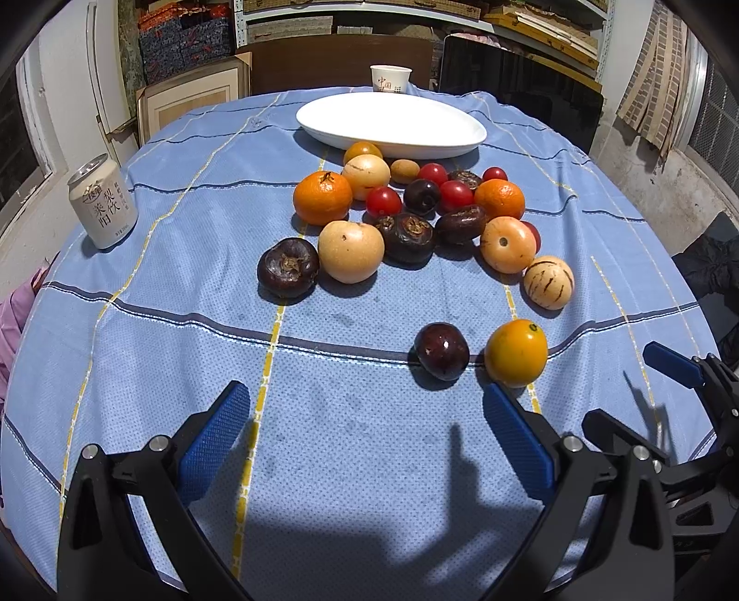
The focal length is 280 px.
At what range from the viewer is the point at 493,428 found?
9.4 cm

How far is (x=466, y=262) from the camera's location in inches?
8.07

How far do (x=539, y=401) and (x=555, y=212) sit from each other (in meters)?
0.234

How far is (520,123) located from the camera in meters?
0.461

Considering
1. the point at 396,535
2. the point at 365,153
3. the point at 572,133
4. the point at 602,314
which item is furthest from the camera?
the point at 572,133

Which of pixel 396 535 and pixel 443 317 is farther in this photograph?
pixel 443 317

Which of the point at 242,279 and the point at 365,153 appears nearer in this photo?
the point at 242,279

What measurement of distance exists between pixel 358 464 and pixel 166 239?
0.239 m

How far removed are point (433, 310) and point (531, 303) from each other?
0.265 feet

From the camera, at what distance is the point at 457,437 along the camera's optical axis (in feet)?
0.428

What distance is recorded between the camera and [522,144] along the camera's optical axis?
38.3 centimetres

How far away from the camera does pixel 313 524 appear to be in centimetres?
10.2

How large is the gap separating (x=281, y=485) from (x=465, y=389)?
0.110 m

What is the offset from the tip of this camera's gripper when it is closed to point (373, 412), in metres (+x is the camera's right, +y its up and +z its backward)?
(0.005, -0.021, -0.008)

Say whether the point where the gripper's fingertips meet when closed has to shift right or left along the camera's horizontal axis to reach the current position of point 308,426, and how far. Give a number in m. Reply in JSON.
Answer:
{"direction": "left", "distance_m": 0.028}

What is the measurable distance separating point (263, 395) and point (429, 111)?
0.463 m

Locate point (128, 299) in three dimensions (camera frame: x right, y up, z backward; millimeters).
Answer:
(-189, 4, -168)

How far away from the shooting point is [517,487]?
0.366 feet

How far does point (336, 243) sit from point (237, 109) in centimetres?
53.3

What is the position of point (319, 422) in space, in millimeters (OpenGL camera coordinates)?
(-23, -59, -134)

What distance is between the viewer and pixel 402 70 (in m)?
0.356

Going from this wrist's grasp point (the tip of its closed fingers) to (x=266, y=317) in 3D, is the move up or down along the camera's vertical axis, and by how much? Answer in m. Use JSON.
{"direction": "up", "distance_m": 0.027}

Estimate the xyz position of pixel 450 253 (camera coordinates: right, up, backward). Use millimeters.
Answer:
(65, 40, -208)

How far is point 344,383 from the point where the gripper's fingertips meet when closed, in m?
0.021

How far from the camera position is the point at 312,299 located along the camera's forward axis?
178 mm

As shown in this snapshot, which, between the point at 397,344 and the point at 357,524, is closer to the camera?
the point at 357,524

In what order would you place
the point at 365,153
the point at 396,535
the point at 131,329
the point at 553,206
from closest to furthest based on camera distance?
the point at 396,535
the point at 131,329
the point at 365,153
the point at 553,206
